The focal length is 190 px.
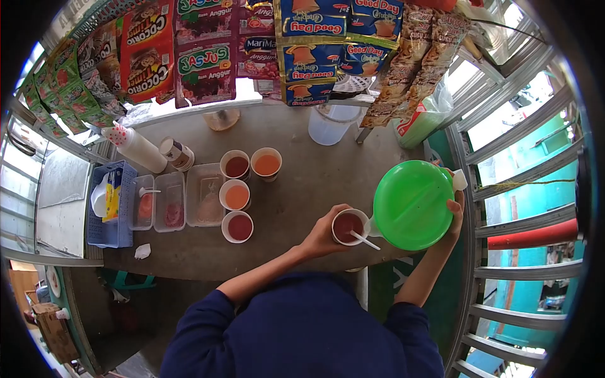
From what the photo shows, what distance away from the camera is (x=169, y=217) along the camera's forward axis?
0.494 meters

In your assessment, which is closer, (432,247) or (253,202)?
(432,247)

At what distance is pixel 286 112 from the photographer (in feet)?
1.945

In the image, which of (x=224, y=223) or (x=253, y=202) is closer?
(x=224, y=223)

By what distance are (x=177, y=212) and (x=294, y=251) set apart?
0.374m

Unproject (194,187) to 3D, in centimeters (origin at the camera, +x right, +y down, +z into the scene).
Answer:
(-29.1, -2.1, 51.0)

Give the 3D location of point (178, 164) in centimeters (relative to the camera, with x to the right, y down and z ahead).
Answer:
(-34.3, -8.9, 49.1)

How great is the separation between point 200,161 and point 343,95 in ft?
1.507

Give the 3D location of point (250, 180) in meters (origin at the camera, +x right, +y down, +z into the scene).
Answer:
(-0.125, -0.041, 0.541)

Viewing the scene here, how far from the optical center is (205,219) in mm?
502

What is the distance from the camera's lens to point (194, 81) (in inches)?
6.69

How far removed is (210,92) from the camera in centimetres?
18.4

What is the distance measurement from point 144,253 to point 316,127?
2.092 ft

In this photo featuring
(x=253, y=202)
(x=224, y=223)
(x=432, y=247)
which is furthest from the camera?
(x=253, y=202)

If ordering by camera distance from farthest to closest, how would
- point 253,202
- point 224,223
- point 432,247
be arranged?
point 253,202
point 224,223
point 432,247

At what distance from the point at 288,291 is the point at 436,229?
11.49 inches

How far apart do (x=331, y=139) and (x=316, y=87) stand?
0.269 metres

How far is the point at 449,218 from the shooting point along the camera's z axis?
0.256 m

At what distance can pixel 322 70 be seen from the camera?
0.232 metres

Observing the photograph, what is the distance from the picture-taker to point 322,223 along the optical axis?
376 mm

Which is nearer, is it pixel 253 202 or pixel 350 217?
pixel 350 217

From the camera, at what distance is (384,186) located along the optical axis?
0.993 feet

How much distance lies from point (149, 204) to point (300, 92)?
555mm
